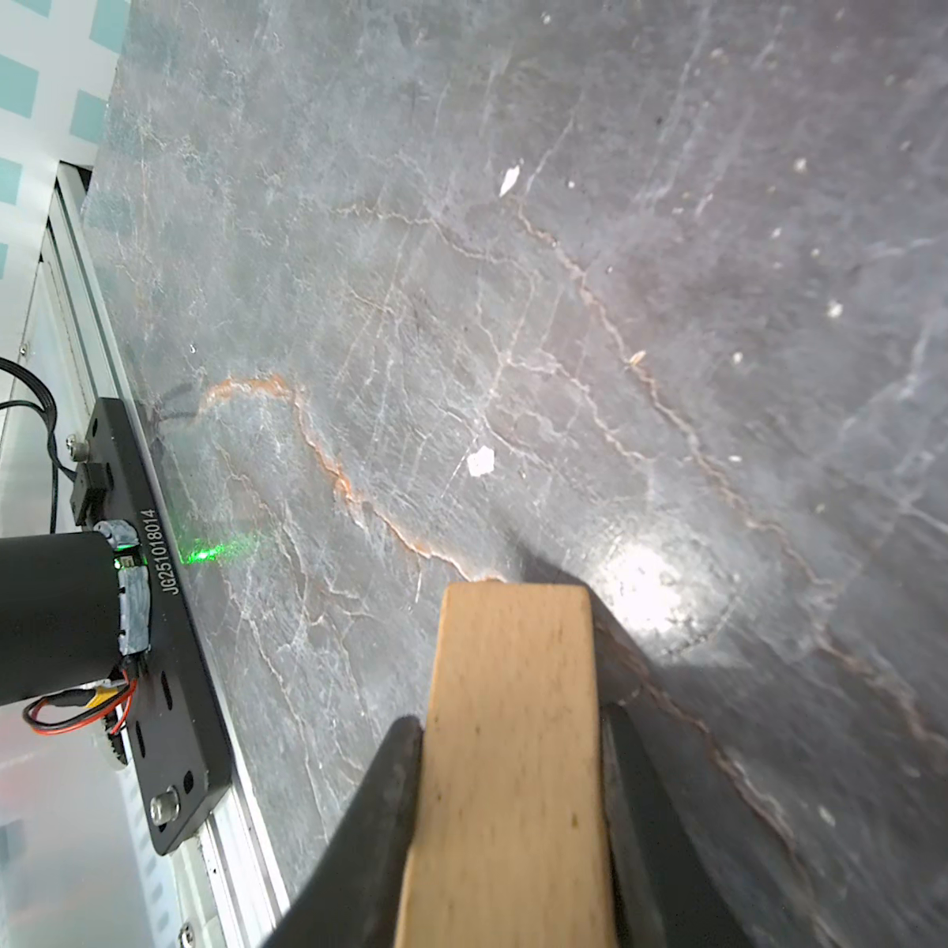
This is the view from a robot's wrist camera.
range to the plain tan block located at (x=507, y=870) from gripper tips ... 26 mm
